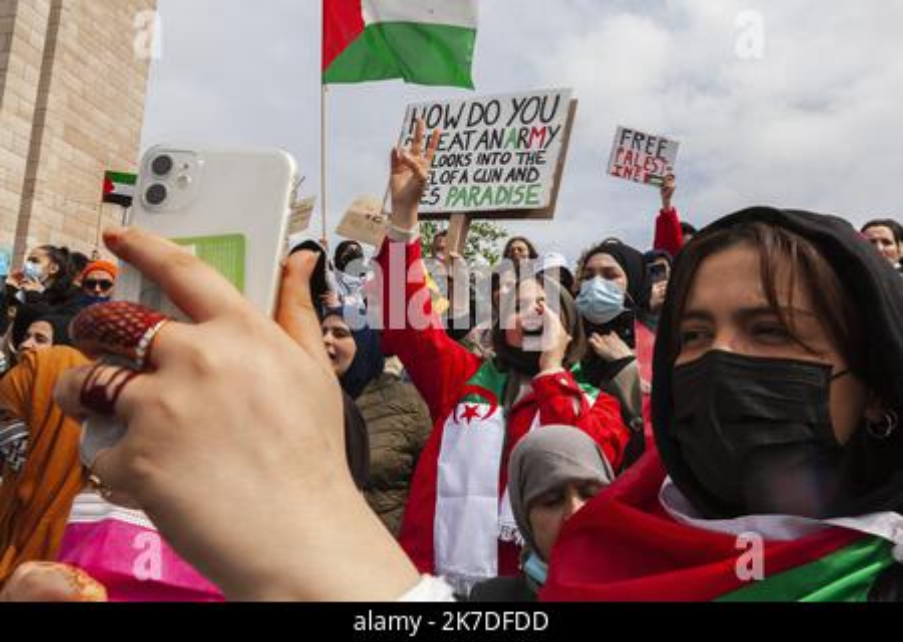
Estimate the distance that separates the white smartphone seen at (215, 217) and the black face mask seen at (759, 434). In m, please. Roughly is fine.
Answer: Somewhere around 0.38 m.
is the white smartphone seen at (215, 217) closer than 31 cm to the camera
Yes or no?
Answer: No
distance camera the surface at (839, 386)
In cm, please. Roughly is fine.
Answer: Estimated at 81 cm.
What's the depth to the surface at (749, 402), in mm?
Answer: That's 816 mm.
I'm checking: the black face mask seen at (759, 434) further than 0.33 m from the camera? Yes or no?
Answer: Yes
